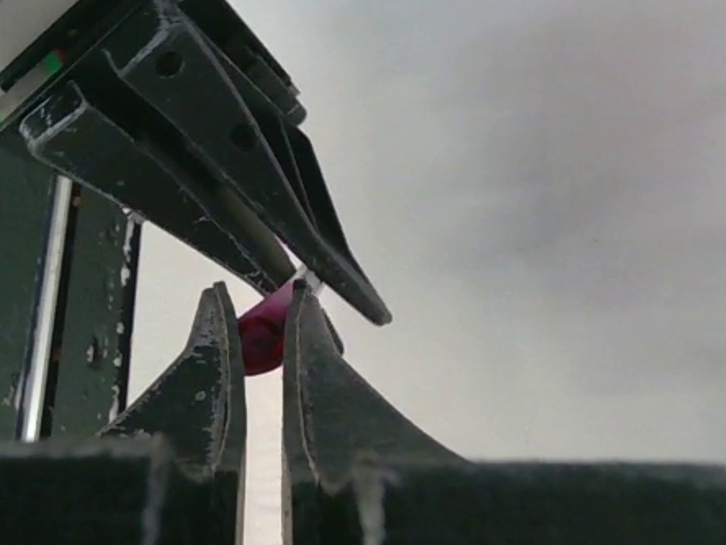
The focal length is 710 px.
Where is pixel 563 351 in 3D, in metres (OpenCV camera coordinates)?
(0.079, 0.031, 0.299)

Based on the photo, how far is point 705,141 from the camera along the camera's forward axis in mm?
311

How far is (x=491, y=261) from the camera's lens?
321 mm

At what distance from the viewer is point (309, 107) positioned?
0.379 m

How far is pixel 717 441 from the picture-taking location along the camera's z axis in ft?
0.899

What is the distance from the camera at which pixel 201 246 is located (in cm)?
20.8

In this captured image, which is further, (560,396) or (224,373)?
(560,396)

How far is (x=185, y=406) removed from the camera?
8.7 centimetres

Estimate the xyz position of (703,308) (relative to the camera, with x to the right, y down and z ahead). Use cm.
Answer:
(12.9, 1.3, 29.0)

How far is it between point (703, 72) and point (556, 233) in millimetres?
95

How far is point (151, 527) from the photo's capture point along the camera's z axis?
0.106ft

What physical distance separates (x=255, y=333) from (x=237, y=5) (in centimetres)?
35.3

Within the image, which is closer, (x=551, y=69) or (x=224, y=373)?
(x=224, y=373)

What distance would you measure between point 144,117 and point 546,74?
22.0 cm

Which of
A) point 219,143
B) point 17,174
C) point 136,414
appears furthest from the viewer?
point 17,174

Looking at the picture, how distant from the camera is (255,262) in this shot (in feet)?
0.700

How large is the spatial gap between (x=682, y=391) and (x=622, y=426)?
2.5 cm

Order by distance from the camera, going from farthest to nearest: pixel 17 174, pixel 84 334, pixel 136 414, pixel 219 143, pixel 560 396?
pixel 17 174 → pixel 84 334 → pixel 560 396 → pixel 219 143 → pixel 136 414

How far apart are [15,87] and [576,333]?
22.9 centimetres

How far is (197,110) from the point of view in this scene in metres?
0.184

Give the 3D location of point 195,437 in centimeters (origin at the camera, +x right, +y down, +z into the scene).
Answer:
(-1.9, 1.8, 7.7)

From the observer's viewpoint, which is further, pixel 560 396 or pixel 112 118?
pixel 560 396

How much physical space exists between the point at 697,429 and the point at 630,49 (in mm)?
169
